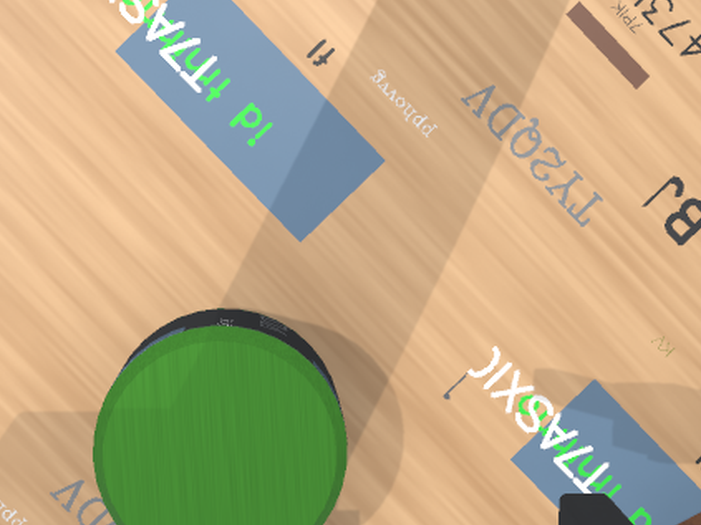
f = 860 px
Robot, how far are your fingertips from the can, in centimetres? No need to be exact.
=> 16 centimetres
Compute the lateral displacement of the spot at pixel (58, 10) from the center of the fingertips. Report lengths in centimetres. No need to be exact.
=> 7 centimetres to the left
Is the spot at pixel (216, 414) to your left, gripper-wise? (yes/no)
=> Yes
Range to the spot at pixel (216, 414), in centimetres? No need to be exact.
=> 28 centimetres
